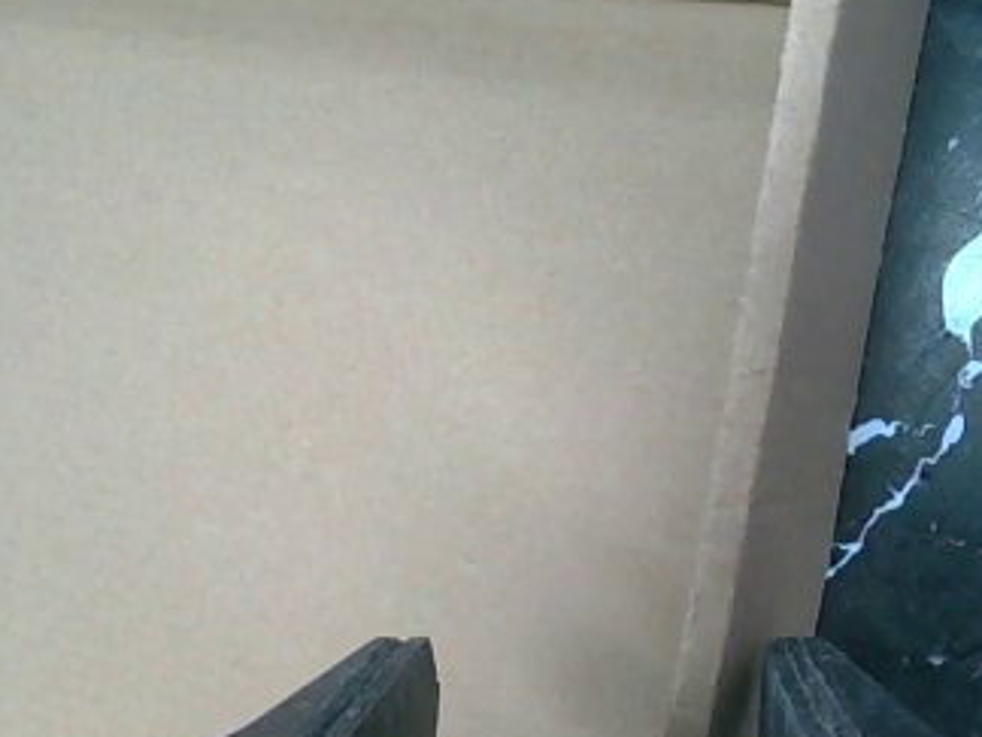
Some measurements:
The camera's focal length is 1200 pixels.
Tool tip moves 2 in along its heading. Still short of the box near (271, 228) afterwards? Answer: yes
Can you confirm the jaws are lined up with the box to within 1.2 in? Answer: no
